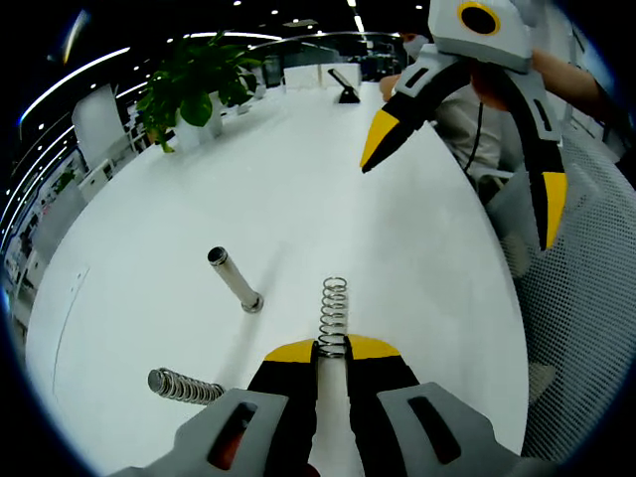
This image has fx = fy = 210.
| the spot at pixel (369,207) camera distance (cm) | 21.0 |
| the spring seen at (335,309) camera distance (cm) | 14.0 |
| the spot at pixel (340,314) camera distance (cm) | 13.7 |
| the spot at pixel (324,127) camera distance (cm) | 39.7 |
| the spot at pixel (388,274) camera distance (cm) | 15.6 |
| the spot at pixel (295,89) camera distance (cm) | 100.7 |
